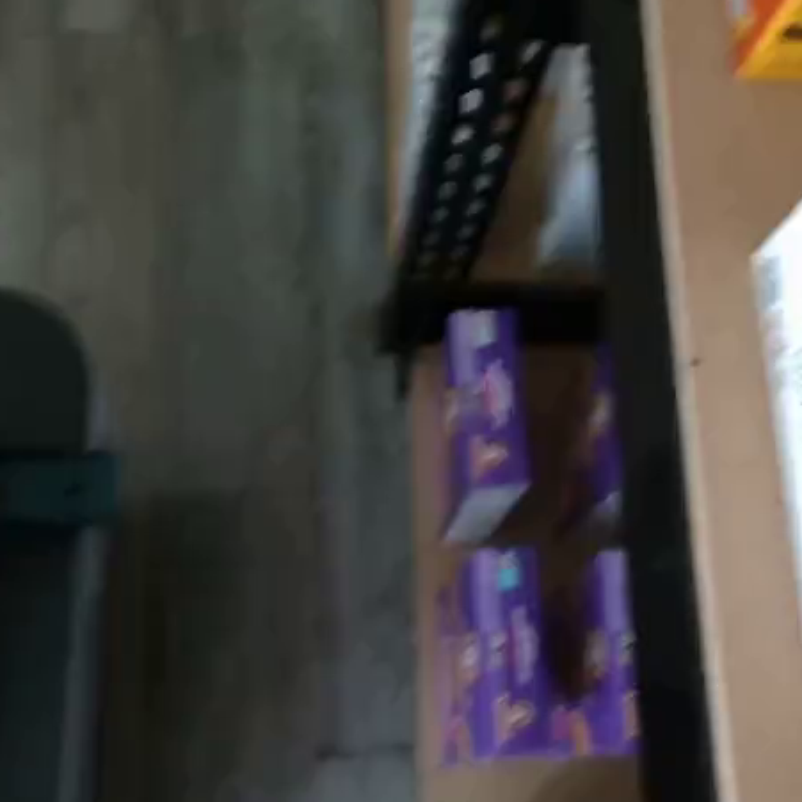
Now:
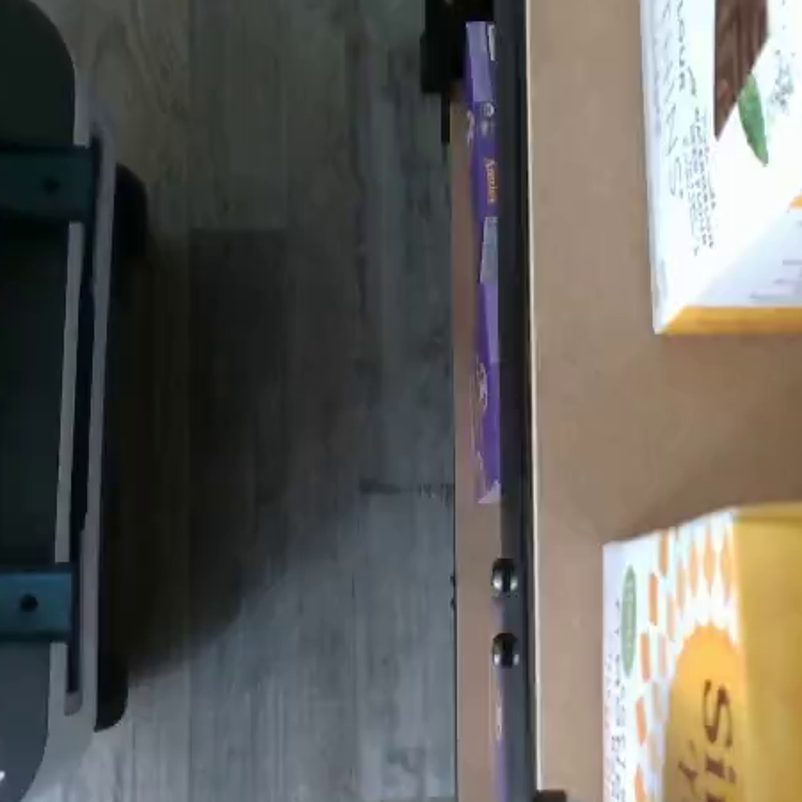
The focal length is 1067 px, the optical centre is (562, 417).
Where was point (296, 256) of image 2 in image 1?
[253, 514]
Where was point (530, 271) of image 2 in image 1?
[711, 659]
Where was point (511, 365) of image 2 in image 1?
[660, 723]
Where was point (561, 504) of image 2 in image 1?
out of view
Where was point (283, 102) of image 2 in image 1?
[244, 365]
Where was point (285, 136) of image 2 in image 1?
[245, 397]
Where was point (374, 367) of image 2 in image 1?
[331, 623]
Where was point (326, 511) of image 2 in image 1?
[281, 778]
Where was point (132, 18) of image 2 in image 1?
[95, 286]
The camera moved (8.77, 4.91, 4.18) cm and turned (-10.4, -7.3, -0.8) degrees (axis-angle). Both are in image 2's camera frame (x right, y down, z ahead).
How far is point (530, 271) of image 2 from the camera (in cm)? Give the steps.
In image 1: (711, 659)
Lens distortion: small
Without the rotation = (711, 659) rotated by (10.4, 7.3, 0.8) degrees = (846, 468)
Disparity in x = 846 - 530 = 316 px
Pixels from centre = 846 - 562 = 284 px
Depth = (focal length * move right - pixels from centre * move ahead) / disparity = (1067 * 8.77 - 284 * 4.18) / 316 = (9357.59 - 1187.12) / 316 = 8170.47 / 316 = 25.9 cm
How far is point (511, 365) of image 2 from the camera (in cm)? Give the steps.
In image 1: (660, 723)
Lens distortion: small
Without the rotation = (660, 723) rotated by (10.4, 7.3, 0.8) degrees = (791, 528)
Disparity in x = 791 - 511 = 280 px
Pixels from centre = 791 - 562 = 229 px
Depth = (focal length * move right - pixels from centre * move ahead) / disparity = (1067 * 8.77 - 229 * 4.18) / 280 = (9357.59 - 957.22) / 280 = 8400.37 / 280 = 30.0 cm
